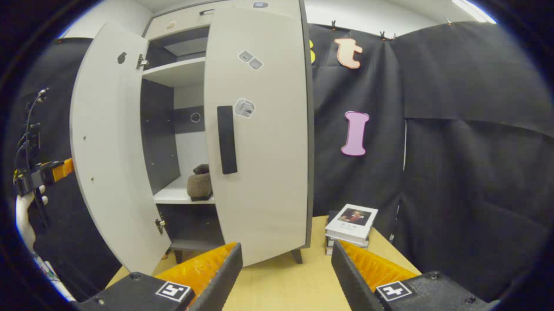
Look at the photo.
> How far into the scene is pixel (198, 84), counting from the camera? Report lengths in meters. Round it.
0.70 meters
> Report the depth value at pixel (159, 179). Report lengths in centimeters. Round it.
55 centimeters
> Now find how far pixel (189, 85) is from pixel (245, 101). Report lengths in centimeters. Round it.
46 centimeters
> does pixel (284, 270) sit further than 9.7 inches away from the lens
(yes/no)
Yes
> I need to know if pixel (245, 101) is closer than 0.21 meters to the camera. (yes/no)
No
